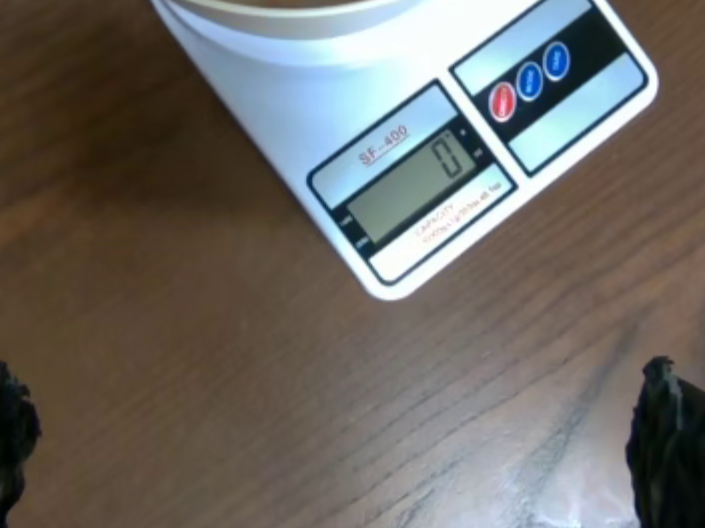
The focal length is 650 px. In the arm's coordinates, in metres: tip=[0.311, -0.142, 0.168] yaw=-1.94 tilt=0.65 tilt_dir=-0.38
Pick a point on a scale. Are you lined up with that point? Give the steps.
Scale: pixel (437, 111)
Going straight down, the gripper lands at: (331, 346)
Offset right in the picture ≈ 0.042 m
Offset up in the picture ≈ 0.093 m
Picture right, in the arm's axes = (cos(yaw), sin(yaw)) = (cos(-1.94), sin(-1.94)) = (-0.361, -0.933)
Picture up, in the arm's axes = (-sin(yaw), cos(yaw)) = (0.933, -0.361)
Move = offset right · picture right + offset up · picture up = 0.042 · (-0.361, -0.933) + 0.093 · (0.933, -0.361) = (0.072, -0.073) m
Target = tip + move = (0.311, -0.142) + (0.072, -0.073) = (0.383, -0.215) m
Length of the move = √(0.072² + (-0.073)²) = 0.103 m
Lined up (within 0.02 m)? 0.103 ≥ 0.02, so no
